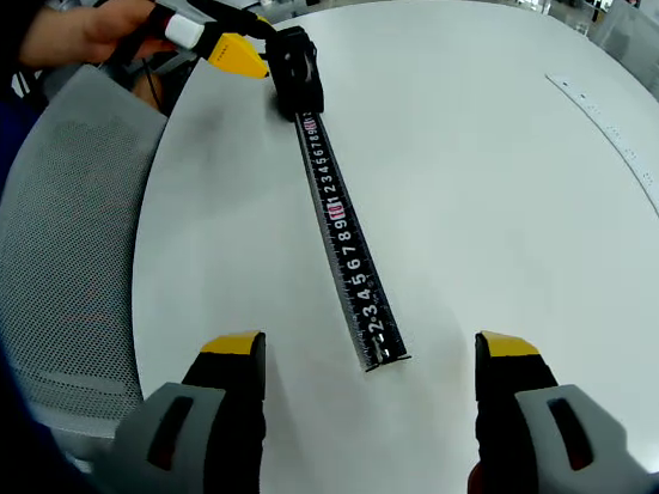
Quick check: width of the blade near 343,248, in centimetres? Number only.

2.5

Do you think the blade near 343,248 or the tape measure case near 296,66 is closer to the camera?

blade

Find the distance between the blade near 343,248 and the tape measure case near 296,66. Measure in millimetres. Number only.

172

